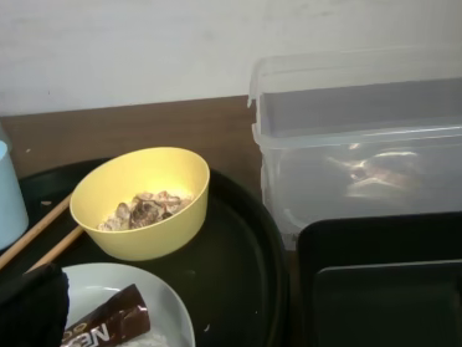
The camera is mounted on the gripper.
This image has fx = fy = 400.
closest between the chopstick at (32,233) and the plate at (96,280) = plate
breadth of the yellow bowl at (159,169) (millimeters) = 114
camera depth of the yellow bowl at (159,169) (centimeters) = 40
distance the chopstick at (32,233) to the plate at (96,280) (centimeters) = 11
